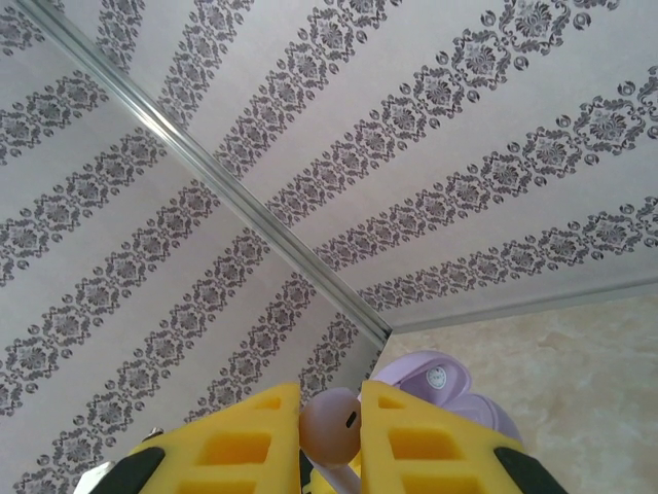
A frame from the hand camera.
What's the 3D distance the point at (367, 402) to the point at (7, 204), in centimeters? 73.3 cm
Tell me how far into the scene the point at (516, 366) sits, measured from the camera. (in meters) 0.548 m
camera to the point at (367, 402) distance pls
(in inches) 3.1 in
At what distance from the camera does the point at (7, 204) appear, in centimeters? 60.8 cm
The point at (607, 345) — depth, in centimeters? 47.1 cm
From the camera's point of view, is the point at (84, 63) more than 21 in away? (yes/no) Yes
